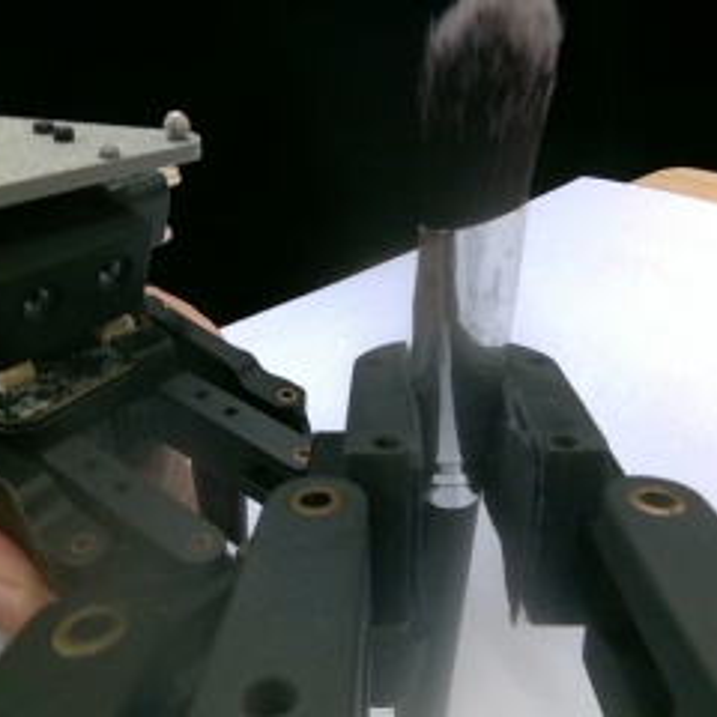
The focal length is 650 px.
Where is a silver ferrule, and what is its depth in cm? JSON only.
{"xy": [470, 258], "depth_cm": 7.8}
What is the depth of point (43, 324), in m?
0.14
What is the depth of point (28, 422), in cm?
14.0
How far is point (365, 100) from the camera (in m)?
0.87
